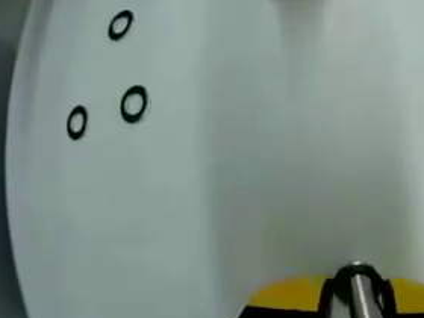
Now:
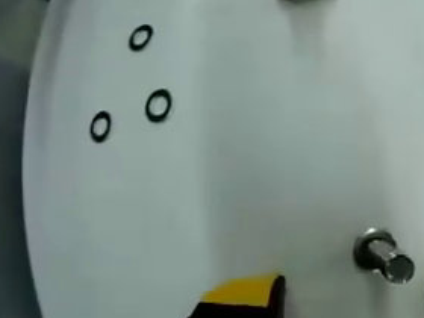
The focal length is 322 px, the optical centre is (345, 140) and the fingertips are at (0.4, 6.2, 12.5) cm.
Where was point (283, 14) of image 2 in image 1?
[277, 3]
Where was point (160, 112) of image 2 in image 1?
[136, 110]
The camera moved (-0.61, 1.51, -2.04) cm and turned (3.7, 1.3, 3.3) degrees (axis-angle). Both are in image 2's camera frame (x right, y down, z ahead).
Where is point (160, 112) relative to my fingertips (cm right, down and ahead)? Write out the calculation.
In image 1: (136, 110)
Lens distortion: too large to triangulate
Estimated depth ≈ 15.3 cm
Right of the camera ≈ -9.9 cm
Down from the camera ≈ -1.5 cm
From the fingertips = (right, down, depth) - fingertips = (-9.9, -1.5, 15.3) - (0.4, 6.2, 12.5) = (-10.3, -7.7, 2.8) cm
Between the fingers? no
